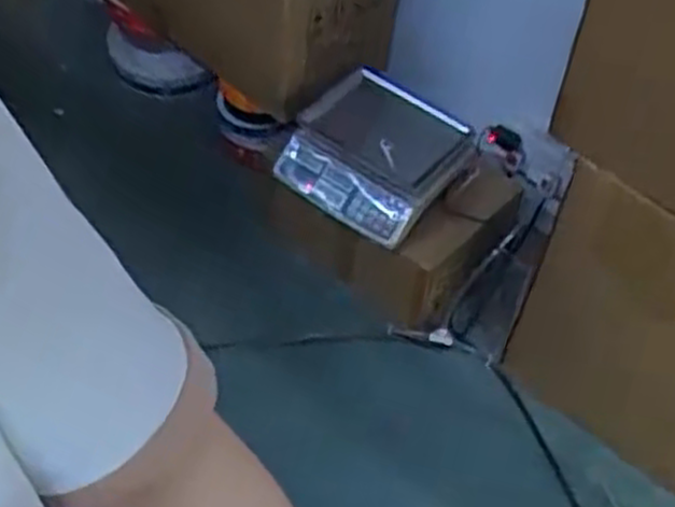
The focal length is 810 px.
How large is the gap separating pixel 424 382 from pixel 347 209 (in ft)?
1.216

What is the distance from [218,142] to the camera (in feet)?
5.845

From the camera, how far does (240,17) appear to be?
1519 mm

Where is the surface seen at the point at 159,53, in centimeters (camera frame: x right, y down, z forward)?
(-36.2, -39.9, 172.5)

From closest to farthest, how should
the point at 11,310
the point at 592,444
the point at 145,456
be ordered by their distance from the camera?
the point at 11,310 < the point at 145,456 < the point at 592,444

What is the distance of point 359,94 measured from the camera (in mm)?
1523

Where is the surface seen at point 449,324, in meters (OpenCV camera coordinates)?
(0.208, 0.135, 1.503)

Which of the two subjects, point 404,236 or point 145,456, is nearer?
point 145,456

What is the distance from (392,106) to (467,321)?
40.7 cm

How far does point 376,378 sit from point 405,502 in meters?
0.246

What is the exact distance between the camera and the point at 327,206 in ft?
4.571

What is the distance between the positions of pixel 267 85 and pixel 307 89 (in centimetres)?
9.1

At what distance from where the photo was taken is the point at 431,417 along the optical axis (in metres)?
1.521

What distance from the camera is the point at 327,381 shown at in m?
1.603

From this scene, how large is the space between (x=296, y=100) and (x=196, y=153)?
37.3cm

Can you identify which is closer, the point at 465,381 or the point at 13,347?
the point at 13,347

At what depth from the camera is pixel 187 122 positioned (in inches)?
70.98

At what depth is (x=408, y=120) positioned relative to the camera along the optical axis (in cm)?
148.5

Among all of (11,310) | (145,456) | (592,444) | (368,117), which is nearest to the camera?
(11,310)

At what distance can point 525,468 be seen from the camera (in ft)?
4.685

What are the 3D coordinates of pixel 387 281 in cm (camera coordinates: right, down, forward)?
(9.9, 5.9, 162.3)

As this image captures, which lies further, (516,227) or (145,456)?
(516,227)

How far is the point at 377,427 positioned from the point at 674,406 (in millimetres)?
560
